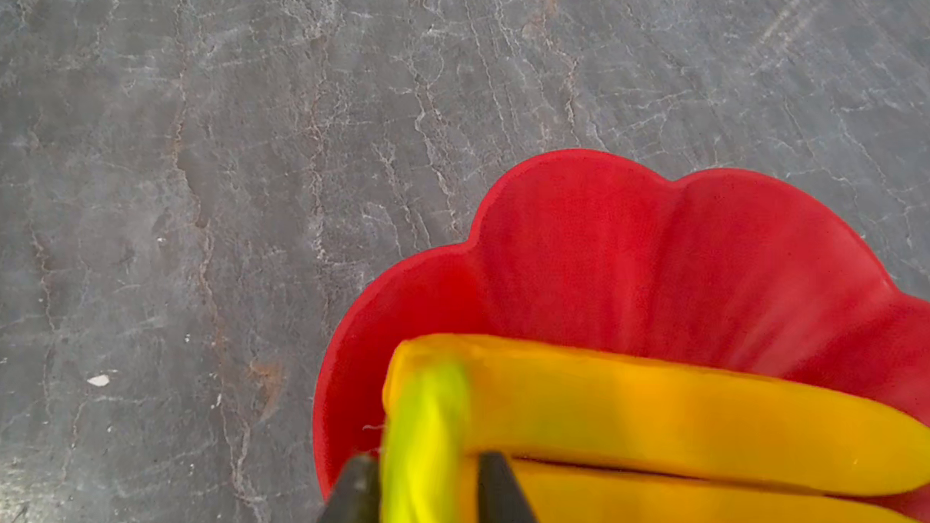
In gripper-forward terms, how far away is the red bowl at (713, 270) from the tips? Approximately 0.11 m.
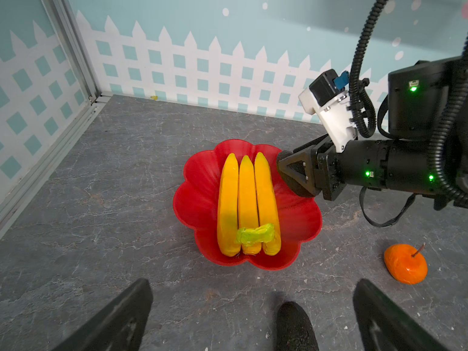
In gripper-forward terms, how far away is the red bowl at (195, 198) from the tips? Approximately 0.24 m.
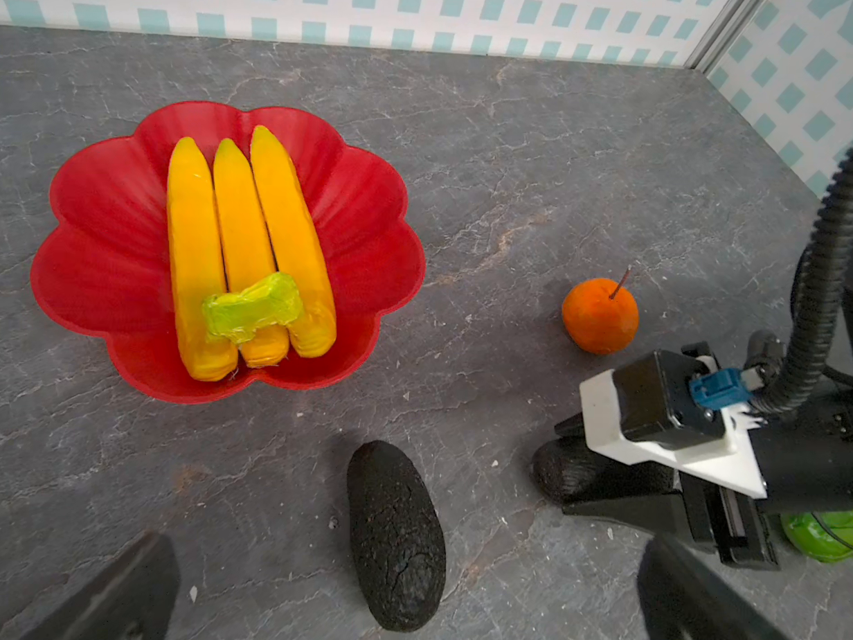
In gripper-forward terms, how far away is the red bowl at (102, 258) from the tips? Approximately 0.23 m.
